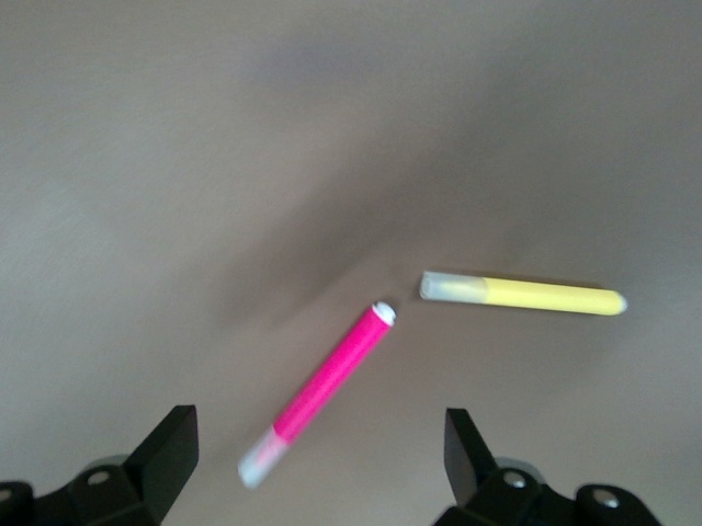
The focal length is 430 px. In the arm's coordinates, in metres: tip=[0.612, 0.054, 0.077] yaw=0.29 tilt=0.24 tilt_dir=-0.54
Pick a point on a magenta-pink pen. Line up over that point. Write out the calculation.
Magenta-pink pen: pixel (376, 320)
Spot straight below the gripper: (309, 331)
Gap right in the picture ≈ 0.036 m
Gap up in the picture ≈ 0.008 m
Picture right, in the arm's axes = (cos(yaw), sin(yaw)) = (cos(0.29), sin(0.29)) = (0.958, 0.286)
Picture up, in the arm's axes = (-sin(yaw), cos(yaw)) = (-0.286, 0.958)
Move = gap right · picture right + gap up · picture up = 0.036 · (0.958, 0.286) + 0.008 · (-0.286, 0.958) = (0.032, 0.018) m
New position = tip + move = (0.612, 0.054) + (0.032, 0.018) = (0.644, 0.072) m
Length of the move = √(0.032² + 0.018²) = 0.037 m
Lined up to begin with (within 0.02 m)? 0.037 ≥ 0.02, so no
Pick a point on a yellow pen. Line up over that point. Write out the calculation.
Yellow pen: pixel (440, 285)
Spot straight below the gripper: (309, 331)
Gap right in the picture ≈ 0.073 m
Gap up in the picture ≈ 0.024 m
Picture right, in the arm's axes = (cos(yaw), sin(yaw)) = (cos(0.29), sin(0.29)) = (0.958, 0.286)
Picture up, in the arm's axes = (-sin(yaw), cos(yaw)) = (-0.286, 0.958)
Move = gap right · picture right + gap up · picture up = 0.073 · (0.958, 0.286) + 0.024 · (-0.286, 0.958) = (0.063, 0.044) m
New position = tip + move = (0.612, 0.054) + (0.063, 0.044) = (0.675, 0.098) m
Length of the move = √(0.063² + 0.044²) = 0.077 m
Lined up to begin with (within 0.02 m)? 0.077 ≥ 0.02, so no
